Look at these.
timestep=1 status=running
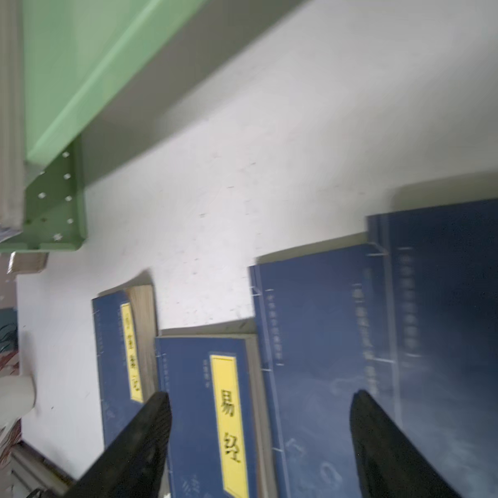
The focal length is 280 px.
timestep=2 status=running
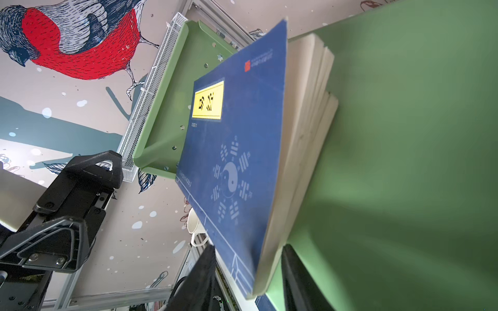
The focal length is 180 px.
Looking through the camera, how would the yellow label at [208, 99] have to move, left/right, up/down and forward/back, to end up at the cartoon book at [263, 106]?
2.0 inches right; 1.1 inches down; 3.2 inches back.
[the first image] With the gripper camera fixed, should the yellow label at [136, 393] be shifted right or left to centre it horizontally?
Right.
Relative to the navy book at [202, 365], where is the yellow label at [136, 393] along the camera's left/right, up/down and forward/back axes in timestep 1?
3.0 inches left; 1.8 inches down; 2.0 inches forward.
